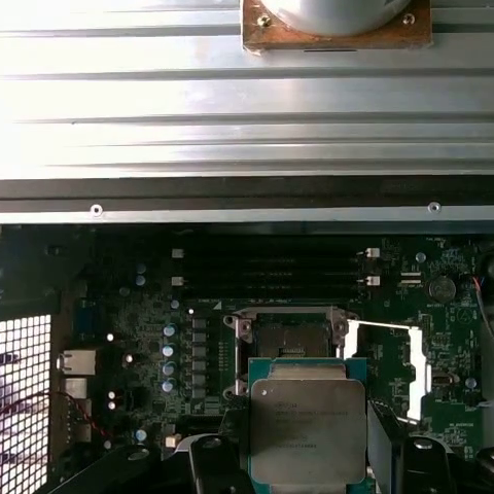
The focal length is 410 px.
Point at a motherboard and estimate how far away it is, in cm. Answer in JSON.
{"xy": [177, 309], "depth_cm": 31.1}
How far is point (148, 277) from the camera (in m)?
0.313
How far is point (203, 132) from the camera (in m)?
0.342
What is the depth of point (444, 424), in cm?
30.3
